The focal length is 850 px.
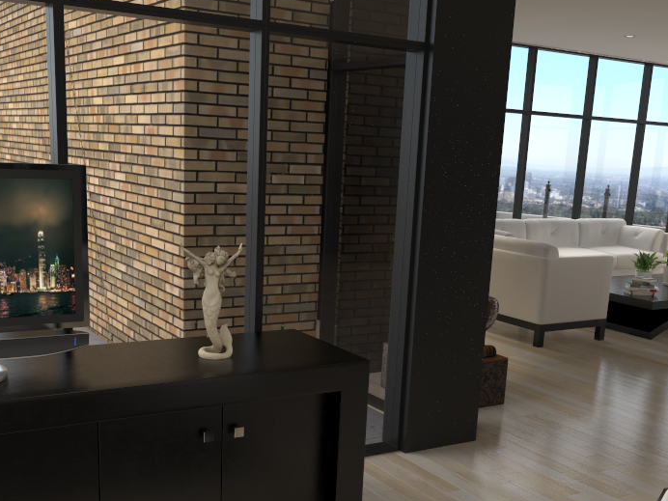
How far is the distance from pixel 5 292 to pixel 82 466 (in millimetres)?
644

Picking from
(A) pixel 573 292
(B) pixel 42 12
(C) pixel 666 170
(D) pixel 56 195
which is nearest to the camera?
(D) pixel 56 195

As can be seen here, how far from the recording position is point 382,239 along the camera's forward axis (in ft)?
14.0

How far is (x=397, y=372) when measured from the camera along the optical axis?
4.40 metres

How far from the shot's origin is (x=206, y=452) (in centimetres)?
310

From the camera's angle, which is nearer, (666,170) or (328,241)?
(328,241)

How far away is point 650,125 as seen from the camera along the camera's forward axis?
1110 cm

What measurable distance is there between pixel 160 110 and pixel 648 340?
5.49 meters

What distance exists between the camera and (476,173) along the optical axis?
4.39 meters

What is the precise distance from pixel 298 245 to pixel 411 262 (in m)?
0.63

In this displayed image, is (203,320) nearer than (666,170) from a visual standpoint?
Yes

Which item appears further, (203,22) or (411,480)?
(411,480)

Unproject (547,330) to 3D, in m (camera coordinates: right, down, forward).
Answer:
(1.79, 0.67, 7.10)

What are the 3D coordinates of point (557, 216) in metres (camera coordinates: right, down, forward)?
(2.71, -0.40, 10.46)

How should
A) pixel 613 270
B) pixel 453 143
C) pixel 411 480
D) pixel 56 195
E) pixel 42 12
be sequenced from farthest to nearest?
pixel 613 270, pixel 453 143, pixel 411 480, pixel 42 12, pixel 56 195

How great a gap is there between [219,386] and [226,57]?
1473 millimetres

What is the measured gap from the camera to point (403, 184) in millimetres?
4286

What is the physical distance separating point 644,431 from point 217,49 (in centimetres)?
325

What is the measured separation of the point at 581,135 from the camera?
34.4 feet

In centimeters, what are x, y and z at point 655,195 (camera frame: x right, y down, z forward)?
(424, -71, 1136)

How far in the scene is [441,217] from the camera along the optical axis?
14.1 ft

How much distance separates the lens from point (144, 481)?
2.98m

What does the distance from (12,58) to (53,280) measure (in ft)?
2.94
